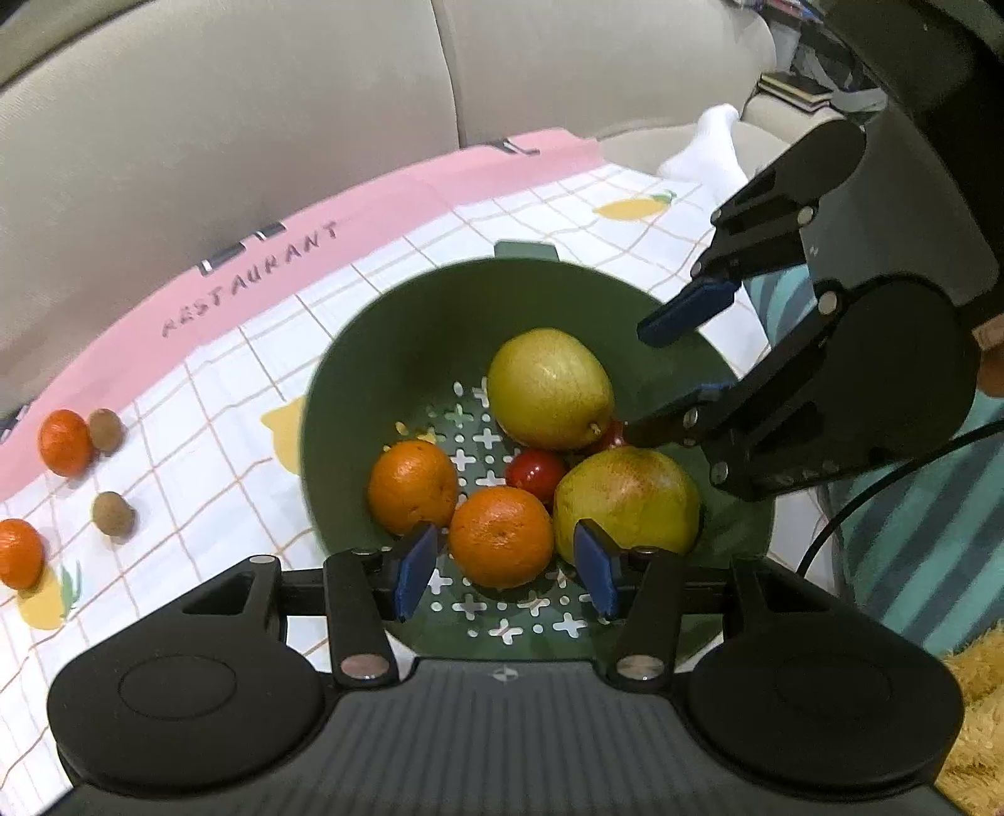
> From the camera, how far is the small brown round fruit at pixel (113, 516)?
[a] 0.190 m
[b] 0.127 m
[a] 0.190 m
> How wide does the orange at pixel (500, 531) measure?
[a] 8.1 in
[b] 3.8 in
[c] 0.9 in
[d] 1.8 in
[d] 1.8 in
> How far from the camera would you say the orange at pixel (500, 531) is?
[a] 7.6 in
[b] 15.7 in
[a] 7.6 in
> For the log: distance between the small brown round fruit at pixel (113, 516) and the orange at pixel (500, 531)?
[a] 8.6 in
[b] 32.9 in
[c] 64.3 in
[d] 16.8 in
[a] 8.6 in
